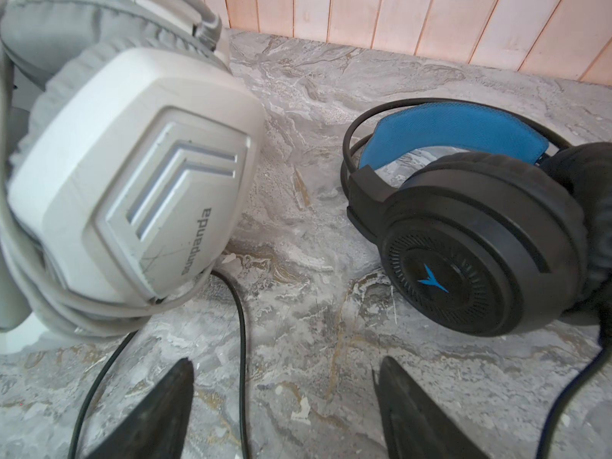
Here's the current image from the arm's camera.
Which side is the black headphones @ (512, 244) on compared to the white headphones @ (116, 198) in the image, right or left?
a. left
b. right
b.
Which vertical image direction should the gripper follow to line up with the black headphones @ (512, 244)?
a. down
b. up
b.
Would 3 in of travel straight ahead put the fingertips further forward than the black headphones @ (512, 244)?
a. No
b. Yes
b.
